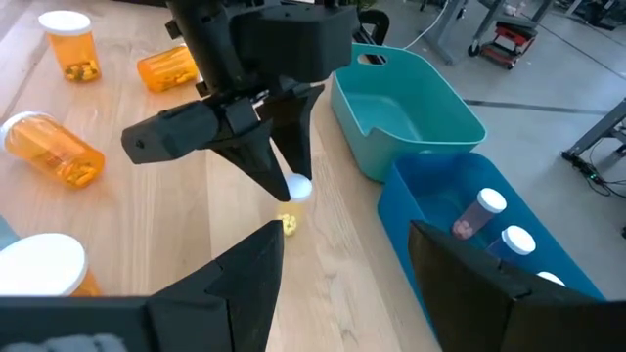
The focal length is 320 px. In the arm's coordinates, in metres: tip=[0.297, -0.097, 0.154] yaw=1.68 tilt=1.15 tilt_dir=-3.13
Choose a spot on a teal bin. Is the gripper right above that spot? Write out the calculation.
Teal bin: pixel (403, 112)
Spot straight below the gripper: below the picture
Offset right in the picture ≈ 0.163 m
Offset up in the picture ≈ 0.348 m
Picture right, in the arm's axes = (cos(yaw), sin(yaw)) = (cos(1.68), sin(1.68)) = (-0.109, 0.994)
Picture up, in the arm's axes = (-sin(yaw), cos(yaw)) = (-0.994, -0.109)
Move = offset right * picture right + offset up * picture up = 0.163 * (-0.109, 0.994) + 0.348 * (-0.994, -0.109) = (-0.364, 0.124) m
New position = tip + move = (0.297, -0.097) + (-0.364, 0.124) = (-0.067, 0.027) m
Distance to move = sqrt((-0.364)^2 + 0.124^2) = 0.385 m
Lined up (within 0.02 m)? 0.385 >= 0.02, so no
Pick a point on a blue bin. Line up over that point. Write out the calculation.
Blue bin: pixel (435, 182)
Spot straight below the gripper: below the picture
Offset right in the picture ≈ 0.163 m
Offset up in the picture ≈ 0.188 m
Picture right, in the arm's axes = (cos(yaw), sin(yaw)) = (cos(1.68), sin(1.68)) = (-0.109, 0.994)
Picture up, in the arm's axes = (-sin(yaw), cos(yaw)) = (-0.994, -0.109)
Move = offset right * picture right + offset up * picture up = 0.163 * (-0.109, 0.994) + 0.188 * (-0.994, -0.109) = (-0.205, 0.142) m
New position = tip + move = (0.297, -0.097) + (-0.205, 0.142) = (0.092, 0.045) m
Distance to move = sqrt((-0.205)^2 + 0.142^2) = 0.249 m
Already lined up (within 0.02 m)? 0.249 >= 0.02, so no
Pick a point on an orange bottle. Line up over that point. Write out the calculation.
Orange bottle: pixel (168, 68)
Spot straight below the gripper: below the picture
Offset right in the picture ≈ -0.166 m
Offset up in the picture ≈ 0.304 m
Picture right, in the arm's axes = (cos(yaw), sin(yaw)) = (cos(1.68), sin(1.68)) = (-0.109, 0.994)
Picture up, in the arm's axes = (-sin(yaw), cos(yaw)) = (-0.994, -0.109)
Move = offset right * picture right + offset up * picture up = -0.166 * (-0.109, 0.994) + 0.304 * (-0.994, -0.109) = (-0.284, -0.198) m
New position = tip + move = (0.297, -0.097) + (-0.284, -0.198) = (0.013, -0.295) m
Distance to move = sqrt((-0.284)^2 + (-0.198)^2) = 0.346 m
Already lined up (within 0.02 m)? 0.346 >= 0.02, so no
